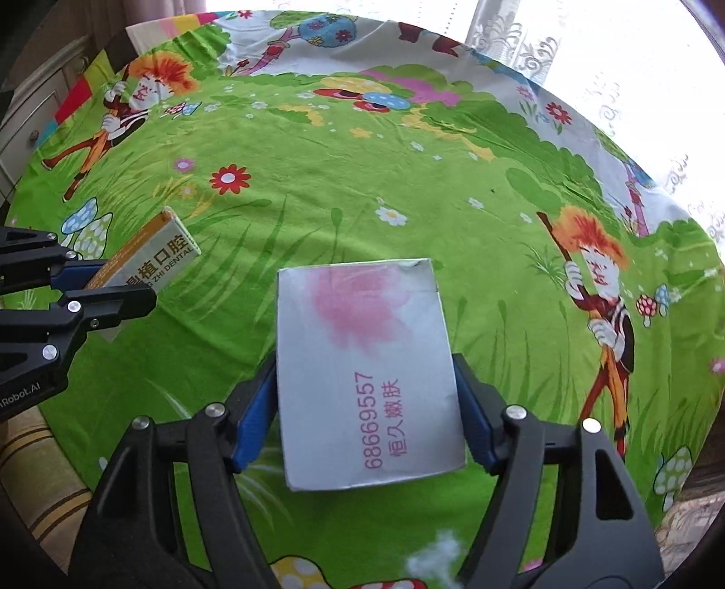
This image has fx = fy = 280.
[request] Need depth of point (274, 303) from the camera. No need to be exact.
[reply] around 15cm
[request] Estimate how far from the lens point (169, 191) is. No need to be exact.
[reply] around 18cm
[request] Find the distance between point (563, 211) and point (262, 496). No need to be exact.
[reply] around 33cm
